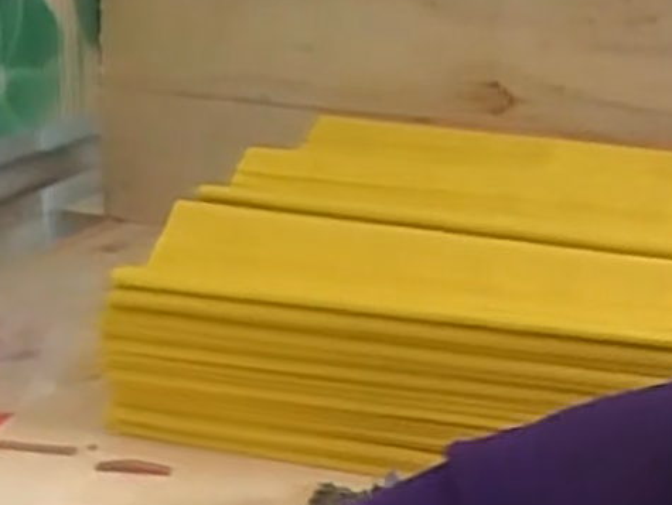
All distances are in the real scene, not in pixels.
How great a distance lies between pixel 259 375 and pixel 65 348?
208 mm

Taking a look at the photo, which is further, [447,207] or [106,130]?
[106,130]

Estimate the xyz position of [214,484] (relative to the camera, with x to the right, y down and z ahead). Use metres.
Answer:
(-0.075, 0.143, 0.639)

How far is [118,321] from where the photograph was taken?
2.189 ft

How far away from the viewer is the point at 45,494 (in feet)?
2.075

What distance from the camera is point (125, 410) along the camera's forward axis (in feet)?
2.276

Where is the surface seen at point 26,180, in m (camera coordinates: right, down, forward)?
(-0.341, -0.079, 1.175)

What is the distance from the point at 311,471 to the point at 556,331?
18.2 cm

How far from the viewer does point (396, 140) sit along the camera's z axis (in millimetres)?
957

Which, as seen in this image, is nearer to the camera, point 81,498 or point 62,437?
point 81,498

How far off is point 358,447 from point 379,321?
3.54 inches

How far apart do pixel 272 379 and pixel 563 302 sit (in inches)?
7.56

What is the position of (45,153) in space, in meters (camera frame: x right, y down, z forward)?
(-0.337, -0.115, 1.241)

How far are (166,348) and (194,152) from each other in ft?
1.841

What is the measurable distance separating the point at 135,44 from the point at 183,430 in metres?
0.555

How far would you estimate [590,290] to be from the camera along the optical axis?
66.9 centimetres

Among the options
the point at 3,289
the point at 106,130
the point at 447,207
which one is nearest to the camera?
the point at 447,207

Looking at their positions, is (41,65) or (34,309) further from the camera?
(41,65)

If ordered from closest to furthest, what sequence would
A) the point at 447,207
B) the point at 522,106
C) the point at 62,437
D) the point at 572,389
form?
the point at 572,389 < the point at 62,437 < the point at 447,207 < the point at 522,106

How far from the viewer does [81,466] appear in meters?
0.664

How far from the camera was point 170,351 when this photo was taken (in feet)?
2.186

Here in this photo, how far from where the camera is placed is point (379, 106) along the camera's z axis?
1148 mm

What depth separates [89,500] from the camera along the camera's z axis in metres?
0.624
